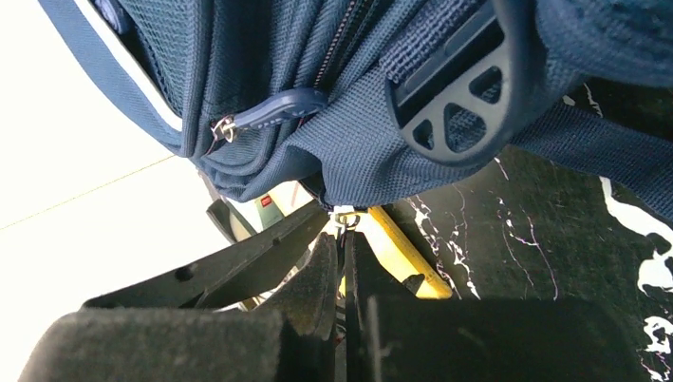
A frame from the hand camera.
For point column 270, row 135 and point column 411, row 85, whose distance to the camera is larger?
point column 270, row 135
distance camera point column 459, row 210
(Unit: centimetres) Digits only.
24.9
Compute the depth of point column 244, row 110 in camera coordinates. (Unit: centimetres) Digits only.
11.2
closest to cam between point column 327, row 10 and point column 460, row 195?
point column 327, row 10
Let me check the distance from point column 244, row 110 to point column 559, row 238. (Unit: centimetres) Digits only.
16.9
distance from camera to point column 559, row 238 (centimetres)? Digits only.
20.1
